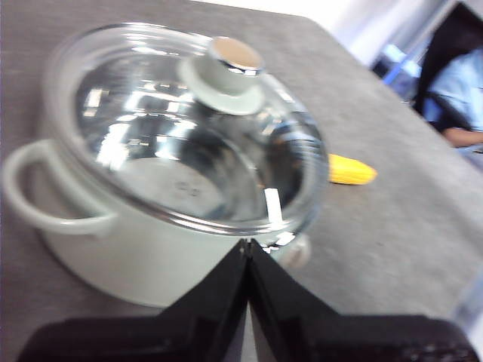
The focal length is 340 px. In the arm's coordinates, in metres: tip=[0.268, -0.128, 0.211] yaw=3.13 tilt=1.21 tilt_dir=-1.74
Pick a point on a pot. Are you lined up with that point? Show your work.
Pot: pixel (128, 257)
Going straight down, the gripper lands: below the image
Offset right in the image ≈ -0.042 m
Offset up in the image ≈ 0.057 m
Image right, in the arm's axes = (cos(yaw), sin(yaw)) = (cos(3.13), sin(3.13)) = (-1.000, 0.012)
Image up, in the arm's axes = (-sin(yaw), cos(yaw)) = (-0.012, -1.000)
Move = offset right × image right + offset up × image up = -0.042 × (-1.000, 0.012) + 0.057 × (-0.012, -1.000) = (0.041, -0.058) m
New position = tip + move = (0.268, -0.128) + (0.041, -0.058) = (0.309, -0.186) m
Distance to move = √(0.041² + (-0.058)²) = 0.071 m
Lined up (within 0.02 m)? 0.071 ≥ 0.02, so no
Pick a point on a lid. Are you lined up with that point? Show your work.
Lid: pixel (180, 128)
Going straight down, the gripper lands: below the image
Offset right in the image ≈ -0.028 m
Offset up in the image ≈ 0.242 m
Image right, in the arm's axes = (cos(yaw), sin(yaw)) = (cos(3.13), sin(3.13)) = (-1.000, 0.012)
Image up, in the arm's axes = (-sin(yaw), cos(yaw)) = (-0.012, -1.000)
Move = offset right × image right + offset up × image up = -0.028 × (-1.000, 0.012) + 0.242 × (-0.012, -1.000) = (0.025, -0.242) m
New position = tip + move = (0.268, -0.128) + (0.025, -0.242) = (0.293, -0.370) m
Distance to move = √(0.025² + (-0.242)²) = 0.243 m
Lined up (within 0.02 m)? 0.243 ≥ 0.02, so no
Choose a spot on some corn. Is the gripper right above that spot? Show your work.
Corn: pixel (349, 170)
Going straight down, the gripper lands: below the image
Offset right in the image ≈ 0.239 m
Offset up in the image ≈ 0.326 m
Image right, in the arm's axes = (cos(yaw), sin(yaw)) = (cos(3.13), sin(3.13)) = (-1.000, 0.012)
Image up, in the arm's axes = (-sin(yaw), cos(yaw)) = (-0.012, -1.000)
Move = offset right × image right + offset up × image up = 0.239 × (-1.000, 0.012) + 0.326 × (-0.012, -1.000) = (-0.243, -0.323) m
New position = tip + move = (0.268, -0.128) + (-0.243, -0.323) = (0.025, -0.451) m
Distance to move = √((-0.243)² + (-0.323)²) = 0.404 m
Lined up (within 0.02 m)? 0.404 ≥ 0.02, so no
